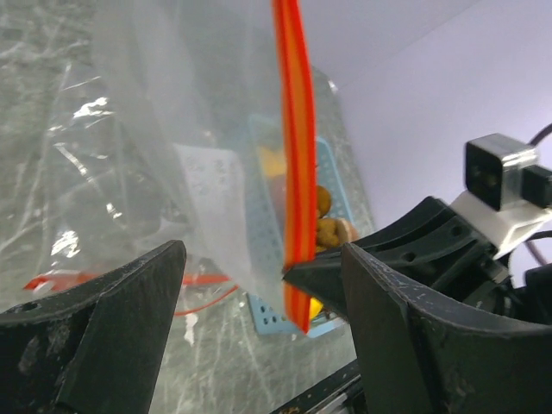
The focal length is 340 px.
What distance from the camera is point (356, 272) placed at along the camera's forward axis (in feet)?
0.396

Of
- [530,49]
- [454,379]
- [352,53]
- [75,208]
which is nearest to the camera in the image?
[454,379]

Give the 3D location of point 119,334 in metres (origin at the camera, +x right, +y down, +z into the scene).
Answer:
(-0.042, 0.034, 0.091)

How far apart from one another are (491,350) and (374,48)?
963 mm

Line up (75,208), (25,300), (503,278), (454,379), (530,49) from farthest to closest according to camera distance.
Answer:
1. (530,49)
2. (75,208)
3. (25,300)
4. (503,278)
5. (454,379)

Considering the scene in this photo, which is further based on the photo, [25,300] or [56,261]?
[56,261]

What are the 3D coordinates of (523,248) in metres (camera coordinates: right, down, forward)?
(0.518, 0.082, 0.694)

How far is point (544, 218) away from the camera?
0.668 feet

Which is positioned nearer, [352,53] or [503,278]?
[503,278]

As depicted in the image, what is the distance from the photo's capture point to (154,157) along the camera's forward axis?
1.271 feet

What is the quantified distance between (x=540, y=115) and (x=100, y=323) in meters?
0.883

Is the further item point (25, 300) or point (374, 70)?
point (374, 70)

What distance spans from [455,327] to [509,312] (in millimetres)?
189

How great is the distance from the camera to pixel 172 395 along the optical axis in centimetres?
32.6

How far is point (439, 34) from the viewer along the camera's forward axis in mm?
836

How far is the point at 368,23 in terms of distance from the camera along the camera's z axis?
2.601ft

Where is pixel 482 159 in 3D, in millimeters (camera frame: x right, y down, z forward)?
(136, -33, 219)

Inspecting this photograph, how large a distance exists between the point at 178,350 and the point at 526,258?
0.711m

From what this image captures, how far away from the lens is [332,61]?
0.905m

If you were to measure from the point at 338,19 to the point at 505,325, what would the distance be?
845 mm

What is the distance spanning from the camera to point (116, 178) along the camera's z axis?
360 mm

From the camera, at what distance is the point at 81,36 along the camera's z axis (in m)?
0.388
